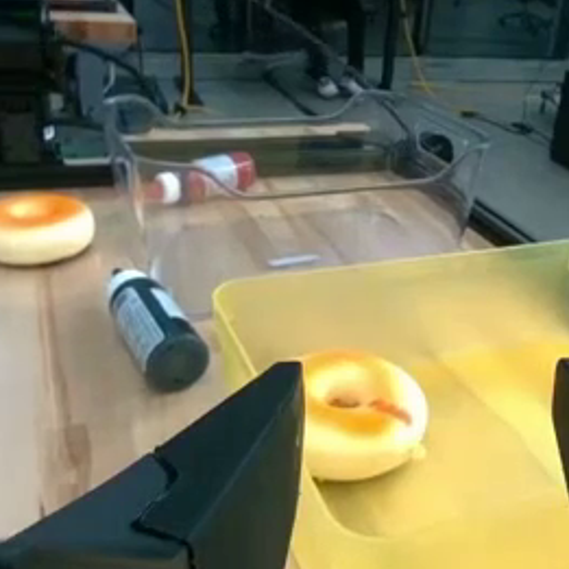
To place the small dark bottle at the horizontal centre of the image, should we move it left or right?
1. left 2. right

2. right

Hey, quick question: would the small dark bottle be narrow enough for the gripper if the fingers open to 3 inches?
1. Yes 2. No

1. Yes

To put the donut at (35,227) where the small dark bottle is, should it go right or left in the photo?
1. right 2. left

1. right

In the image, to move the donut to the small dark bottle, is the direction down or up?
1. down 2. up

1. down

